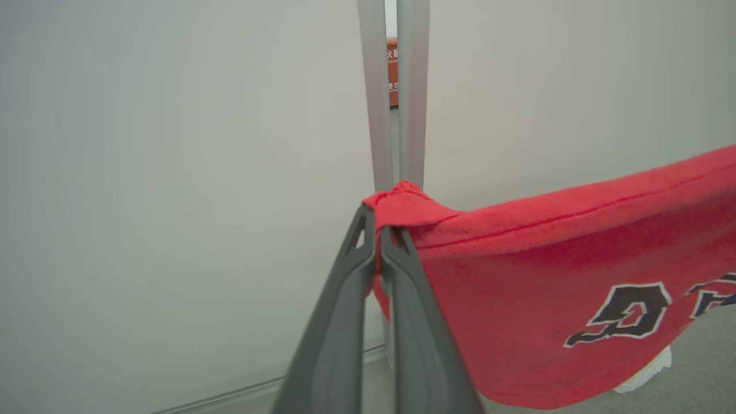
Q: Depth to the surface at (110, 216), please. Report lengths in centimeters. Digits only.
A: 37.2
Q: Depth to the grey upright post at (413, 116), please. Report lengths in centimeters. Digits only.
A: 39.3
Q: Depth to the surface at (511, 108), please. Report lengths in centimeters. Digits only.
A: 41.5
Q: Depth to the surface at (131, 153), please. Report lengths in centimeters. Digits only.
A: 33.8
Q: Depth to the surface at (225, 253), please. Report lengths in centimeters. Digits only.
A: 44.4
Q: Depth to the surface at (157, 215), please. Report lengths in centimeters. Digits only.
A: 38.8
